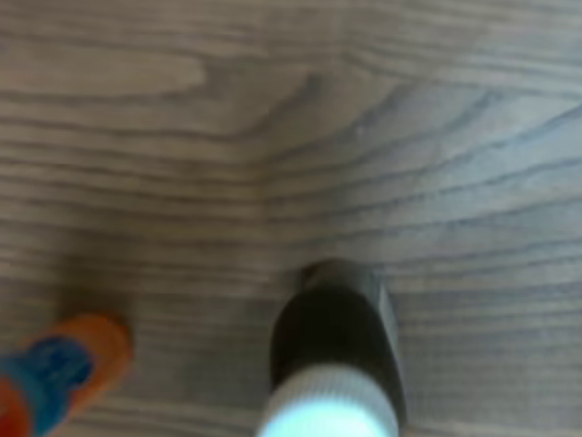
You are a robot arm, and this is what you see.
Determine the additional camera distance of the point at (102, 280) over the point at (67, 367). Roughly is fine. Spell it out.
four centimetres
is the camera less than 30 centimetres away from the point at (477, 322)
yes
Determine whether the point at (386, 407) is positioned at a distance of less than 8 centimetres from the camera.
no
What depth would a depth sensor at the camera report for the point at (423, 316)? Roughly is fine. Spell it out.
twenty-three centimetres
